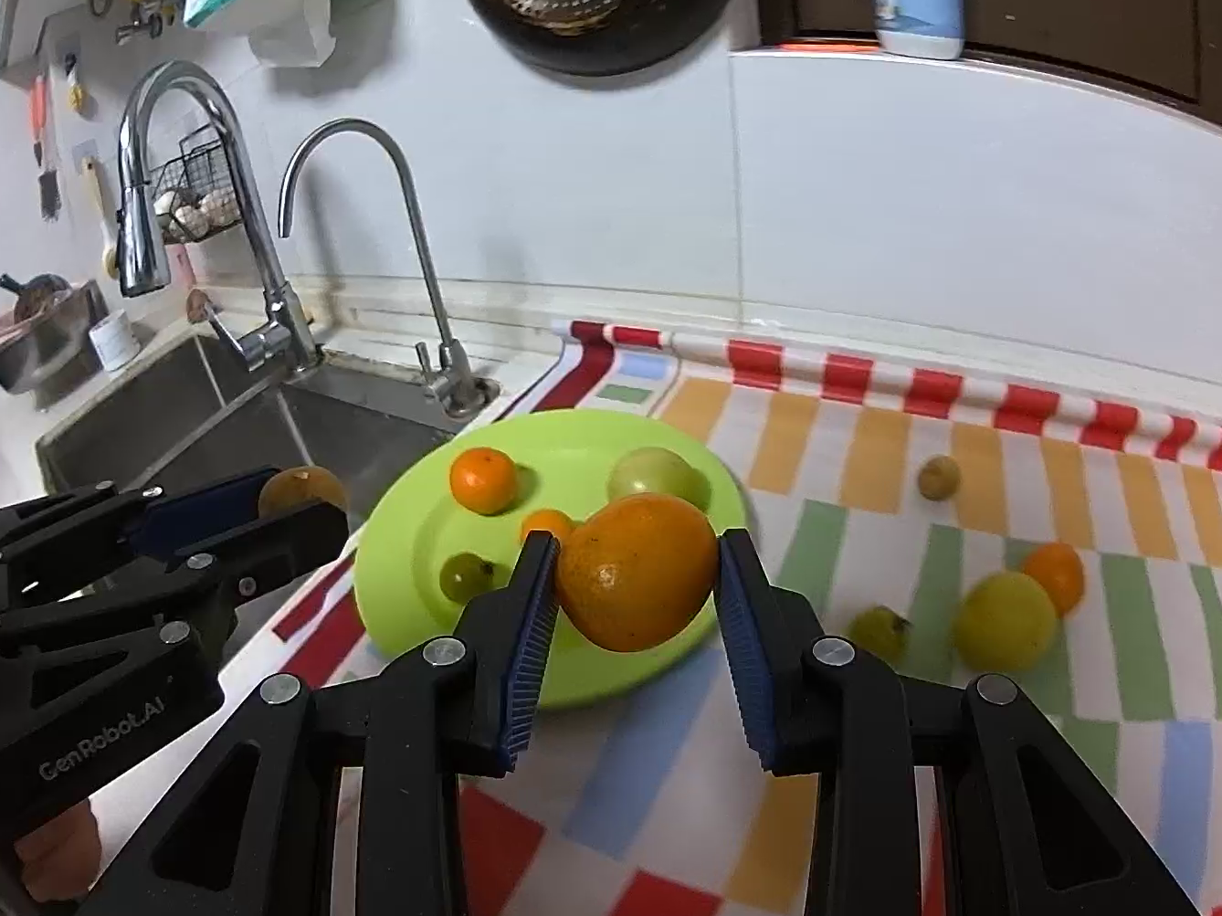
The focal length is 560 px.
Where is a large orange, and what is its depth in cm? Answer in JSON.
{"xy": [638, 579], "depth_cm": 10.3}
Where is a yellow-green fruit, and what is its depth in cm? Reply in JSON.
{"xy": [1006, 620], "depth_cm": 18.9}
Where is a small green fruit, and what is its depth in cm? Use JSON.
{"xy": [467, 576], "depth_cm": 26.4}
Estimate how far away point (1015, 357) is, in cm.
34.1
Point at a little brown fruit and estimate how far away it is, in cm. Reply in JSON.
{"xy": [940, 476], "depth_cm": 29.5}
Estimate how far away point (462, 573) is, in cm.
26.4
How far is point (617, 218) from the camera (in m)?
0.43
